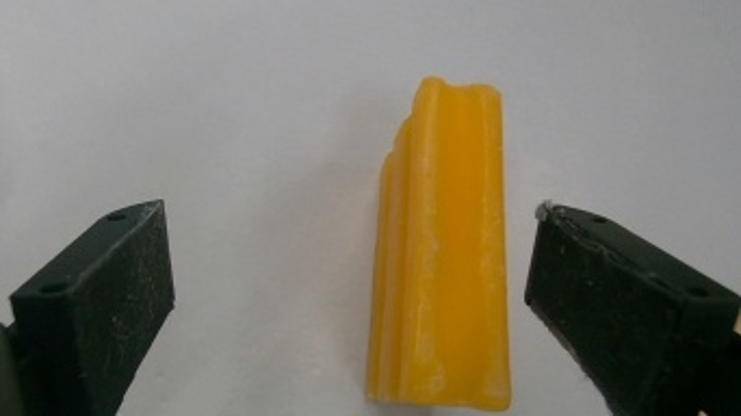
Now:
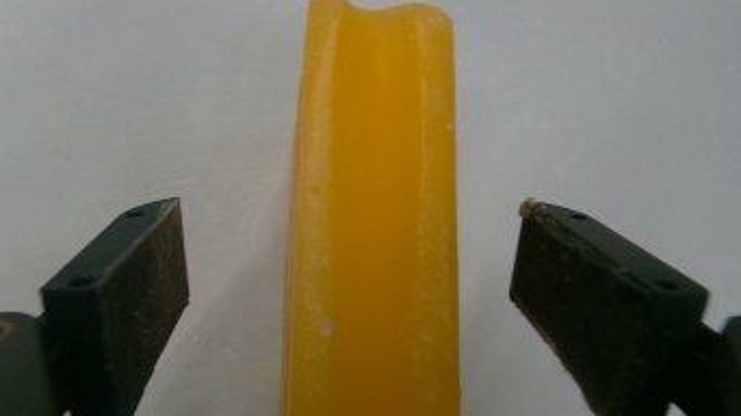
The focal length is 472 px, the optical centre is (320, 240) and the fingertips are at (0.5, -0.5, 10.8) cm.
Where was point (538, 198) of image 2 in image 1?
[556, 201]
